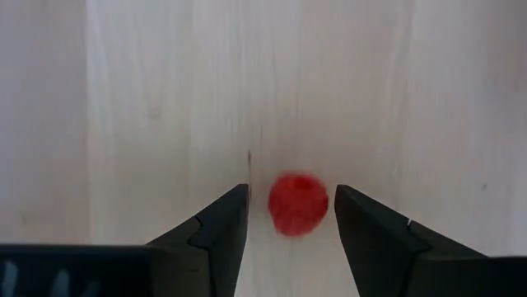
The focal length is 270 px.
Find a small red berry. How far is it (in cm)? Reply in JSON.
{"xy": [298, 204], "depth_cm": 11.8}
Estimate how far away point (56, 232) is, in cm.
13.3
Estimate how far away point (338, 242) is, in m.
0.130
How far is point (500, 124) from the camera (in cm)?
12.6
